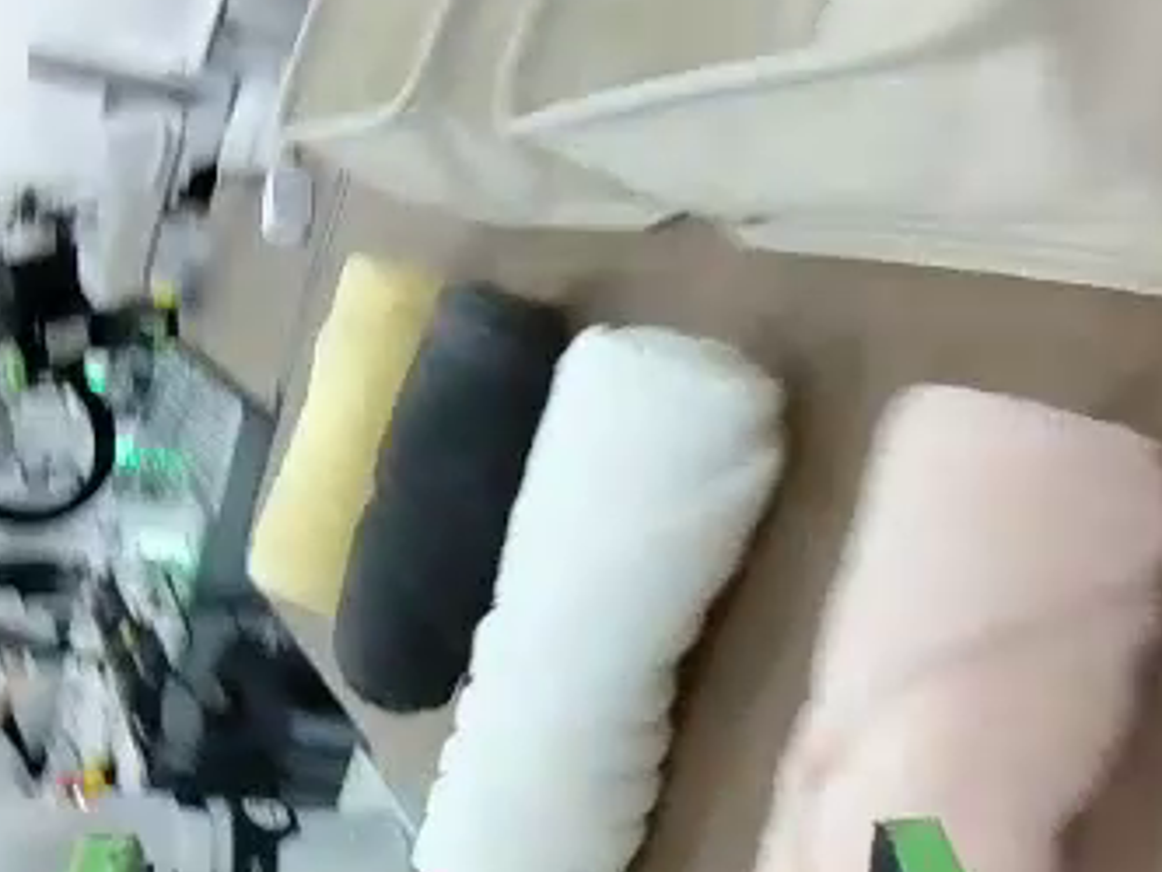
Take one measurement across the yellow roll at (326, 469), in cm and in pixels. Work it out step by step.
Physical size ≈ 21.5 cm
Endpoints: (285, 599), (394, 262)
Size in the image = √((394 − 285)² + (599 − 262)²) = 354 px
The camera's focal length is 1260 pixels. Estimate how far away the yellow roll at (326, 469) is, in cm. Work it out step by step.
Depth = focal length × physical size ÷ size in the image = 1260 × 21.5 ÷ 354 = 76.5 cm
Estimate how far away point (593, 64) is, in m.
0.457
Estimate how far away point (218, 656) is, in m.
2.104
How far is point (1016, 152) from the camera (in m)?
0.257
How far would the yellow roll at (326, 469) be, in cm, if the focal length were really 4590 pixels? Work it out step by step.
Depth = focal length × physical size ÷ size in the image = 4590 × 21.5 ÷ 354 = 278.8 cm
